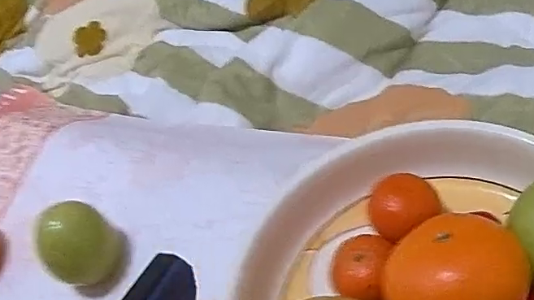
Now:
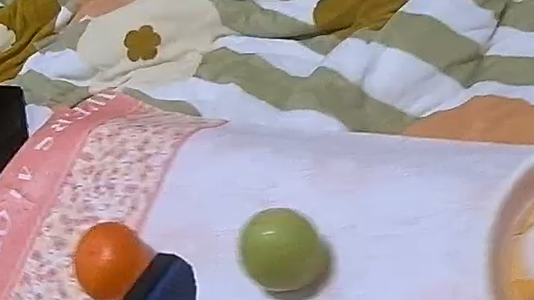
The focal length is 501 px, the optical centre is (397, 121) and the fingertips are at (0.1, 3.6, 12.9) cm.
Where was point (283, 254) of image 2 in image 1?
[62, 247]
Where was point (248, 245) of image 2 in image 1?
[40, 236]
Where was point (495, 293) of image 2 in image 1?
out of view
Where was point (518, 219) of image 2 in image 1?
[312, 231]
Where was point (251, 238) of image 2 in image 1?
[43, 230]
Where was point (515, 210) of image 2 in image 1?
[303, 222]
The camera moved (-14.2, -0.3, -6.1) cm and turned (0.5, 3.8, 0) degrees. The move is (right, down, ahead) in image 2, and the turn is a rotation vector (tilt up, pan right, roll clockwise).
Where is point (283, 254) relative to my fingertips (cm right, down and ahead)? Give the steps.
Match in image 1: (62, 247)
Lens distortion: too large to triangulate
Estimated depth ≈ 28.3 cm
Right of the camera ≈ -6.7 cm
Down from the camera ≈ 7.9 cm
Offset = (right, down, depth) − fingertips = (-6.7, 7.9, 28.3) − (0.1, 3.6, 12.9) = (-6.8, 4.3, 15.4) cm
Between the fingers? no
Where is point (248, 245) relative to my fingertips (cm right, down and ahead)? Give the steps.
Match in image 1: (40, 236)
Lens distortion: too large to triangulate
Estimated depth ≈ 28.7 cm
Right of the camera ≈ -9.0 cm
Down from the camera ≈ 7.5 cm
Offset = (right, down, depth) − fingertips = (-9.0, 7.5, 28.7) − (0.1, 3.6, 12.9) = (-9.1, 3.9, 15.8) cm
Between the fingers? no
